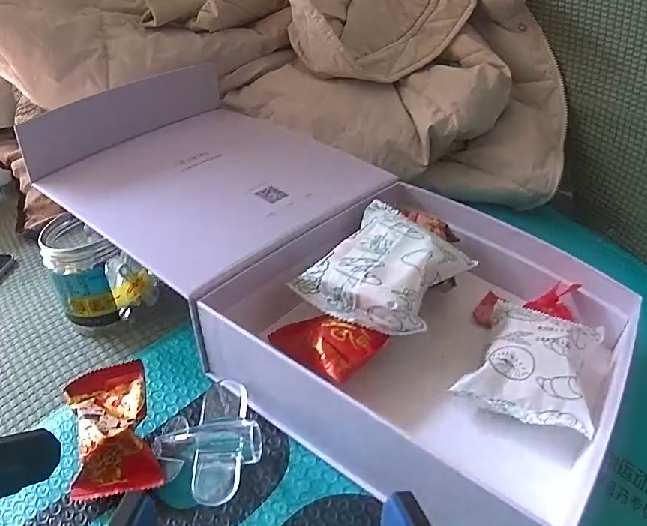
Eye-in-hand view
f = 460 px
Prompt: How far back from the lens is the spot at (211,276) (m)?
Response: 0.261

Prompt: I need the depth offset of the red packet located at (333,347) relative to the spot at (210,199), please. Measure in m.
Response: -0.059

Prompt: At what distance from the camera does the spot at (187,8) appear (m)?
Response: 0.429

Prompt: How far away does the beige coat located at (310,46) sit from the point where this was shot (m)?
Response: 0.442

